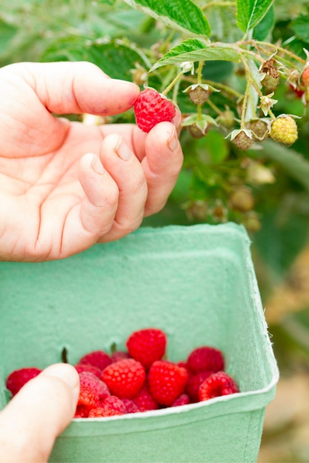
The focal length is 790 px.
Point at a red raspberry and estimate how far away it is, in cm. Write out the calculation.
Location: (152, 109)
Opposite edges: (135, 118), (170, 100)
Size in the image = √((170 - 135)² + (118 - 100)²) = 39 px
Physical size ≈ 2.1 cm
Depth = focal length · physical size / size in the image = 790 · 2.1 / 39 = 42.5 cm
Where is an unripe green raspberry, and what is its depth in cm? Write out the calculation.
Location: (284, 130)
Opposite edges: (280, 116), (289, 146)
Size in the image = √((289 - 280)² + (146 - 116)²) = 31 px
Physical size ≈ 1.6 cm
Depth = focal length · physical size / size in the image = 790 · 1.6 / 31 = 40.8 cm
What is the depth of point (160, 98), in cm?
41.0
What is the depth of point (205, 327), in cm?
49.4
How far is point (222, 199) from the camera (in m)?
0.564
